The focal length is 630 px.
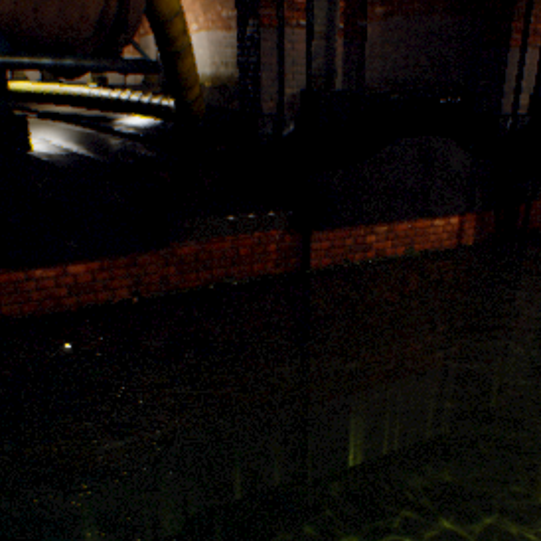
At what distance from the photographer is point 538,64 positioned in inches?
469

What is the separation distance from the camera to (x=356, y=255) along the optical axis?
7.98 m

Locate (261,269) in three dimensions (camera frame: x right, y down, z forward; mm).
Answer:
(-71, 48, 7560)

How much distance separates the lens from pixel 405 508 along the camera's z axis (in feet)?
28.0

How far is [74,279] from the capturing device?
6.31 m

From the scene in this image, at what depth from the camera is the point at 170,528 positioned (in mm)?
7486

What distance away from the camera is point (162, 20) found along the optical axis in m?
7.77

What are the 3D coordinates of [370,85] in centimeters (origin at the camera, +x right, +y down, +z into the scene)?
(251, -429, 1613)

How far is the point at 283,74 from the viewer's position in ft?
30.8

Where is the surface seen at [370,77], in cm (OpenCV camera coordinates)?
(250, -446, 1609)

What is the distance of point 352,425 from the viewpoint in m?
8.65

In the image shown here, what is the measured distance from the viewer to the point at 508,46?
11.6 m
